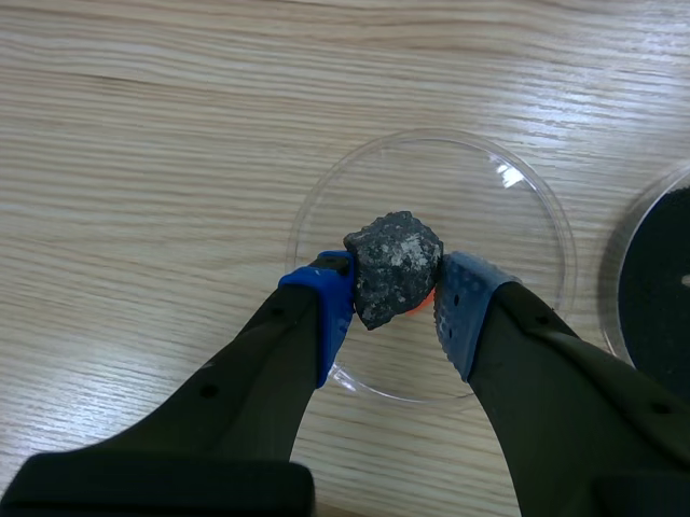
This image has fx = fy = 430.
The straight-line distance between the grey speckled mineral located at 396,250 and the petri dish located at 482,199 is 0.042 m.
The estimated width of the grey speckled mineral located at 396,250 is 0.028 m.
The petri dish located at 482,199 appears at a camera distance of 0.141 m.
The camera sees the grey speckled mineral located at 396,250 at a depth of 0.119 m.
